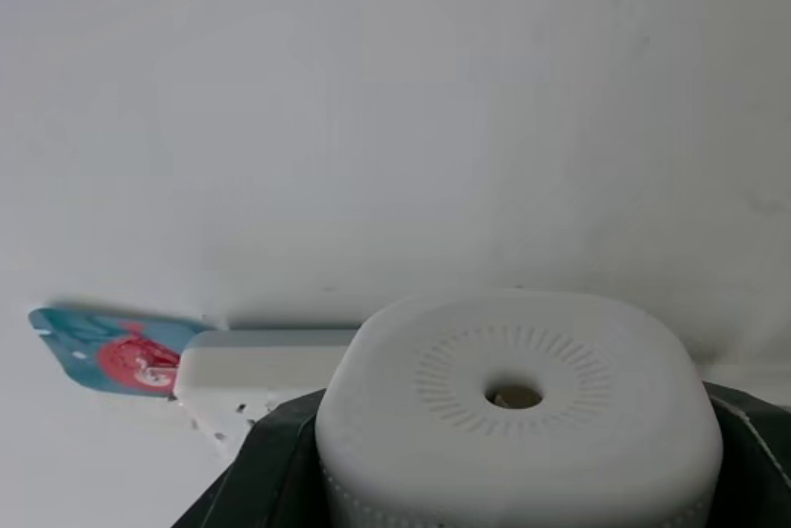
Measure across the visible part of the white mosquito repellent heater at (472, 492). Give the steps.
Real size ~ 4.7 cm
Endpoints: (328, 492), (712, 492)
Apparent size = 712 - 328 = 384 px
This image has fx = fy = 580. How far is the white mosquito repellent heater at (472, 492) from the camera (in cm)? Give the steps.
Distance from the camera = focal length * real size / apparent size = 580 * 4.7 / 384 = 7.1 cm
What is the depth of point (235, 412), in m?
0.217
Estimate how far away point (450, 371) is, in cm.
8.4
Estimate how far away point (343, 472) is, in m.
0.070
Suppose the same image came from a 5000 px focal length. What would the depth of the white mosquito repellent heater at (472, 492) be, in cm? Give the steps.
Distance from the camera = focal length * real size / apparent size = 5000 * 4.7 / 384 = 61.2 cm
